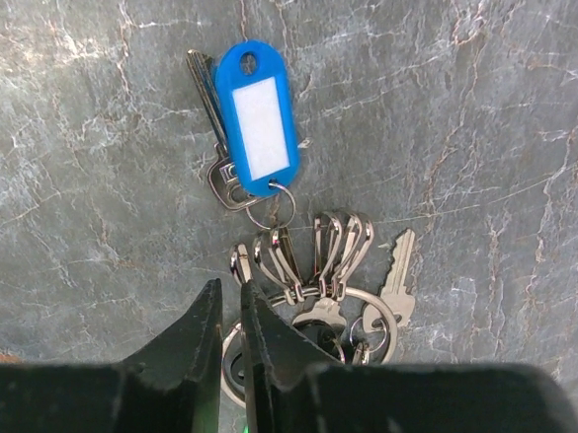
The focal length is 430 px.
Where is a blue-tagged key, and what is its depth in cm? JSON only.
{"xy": [250, 74], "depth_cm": 12.3}
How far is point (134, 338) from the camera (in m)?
0.174
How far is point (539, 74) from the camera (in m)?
0.142
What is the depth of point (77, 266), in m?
0.152
